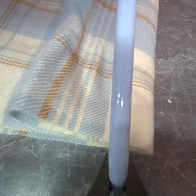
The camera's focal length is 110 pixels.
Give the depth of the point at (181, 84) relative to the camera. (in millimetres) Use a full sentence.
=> From the lens, the point at (181, 84) is about 167 millimetres away.
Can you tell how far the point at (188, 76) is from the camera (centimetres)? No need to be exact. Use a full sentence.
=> Looking through the camera, the point at (188, 76) is about 17 centimetres away.
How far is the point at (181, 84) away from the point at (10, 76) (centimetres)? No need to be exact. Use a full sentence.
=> Measured point to point, the point at (181, 84) and the point at (10, 76) are 24 centimetres apart.
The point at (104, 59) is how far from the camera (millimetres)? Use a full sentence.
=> The point at (104, 59) appears at a camera distance of 136 millimetres.
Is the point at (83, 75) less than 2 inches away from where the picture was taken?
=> No.
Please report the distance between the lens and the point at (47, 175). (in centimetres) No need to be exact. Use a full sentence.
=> The distance between the lens and the point at (47, 175) is 13 centimetres.
